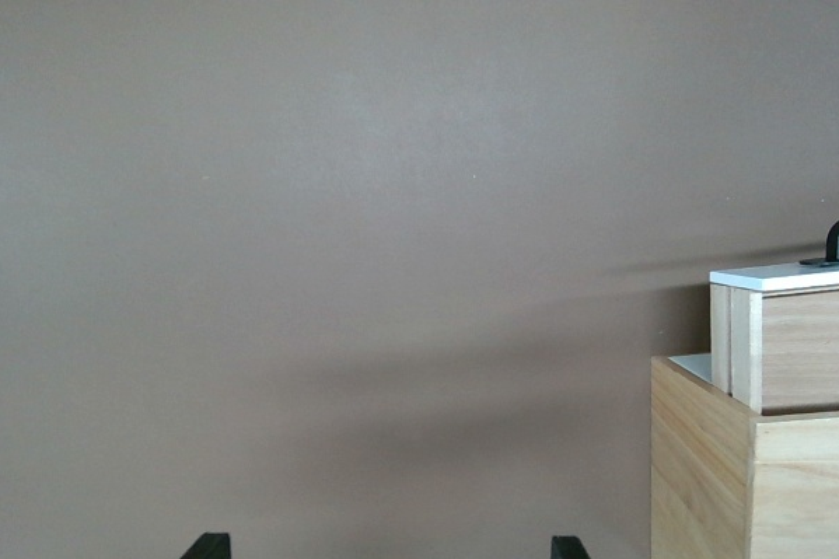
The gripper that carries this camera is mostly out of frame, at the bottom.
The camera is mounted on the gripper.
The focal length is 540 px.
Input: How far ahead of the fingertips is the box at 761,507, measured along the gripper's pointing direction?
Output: Around 22.2cm.
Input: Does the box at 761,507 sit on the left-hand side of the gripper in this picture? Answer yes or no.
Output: No.
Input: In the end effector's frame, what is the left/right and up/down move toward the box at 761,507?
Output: 25.3cm right, then 7.8cm down.
